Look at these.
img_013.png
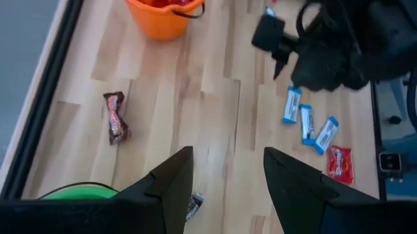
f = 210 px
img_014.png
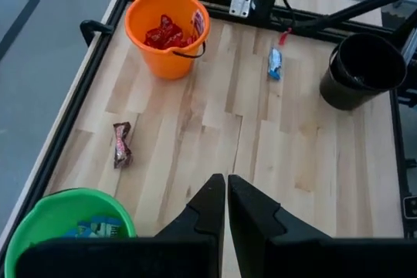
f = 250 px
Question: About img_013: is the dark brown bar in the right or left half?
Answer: left

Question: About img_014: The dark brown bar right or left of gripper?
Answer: left

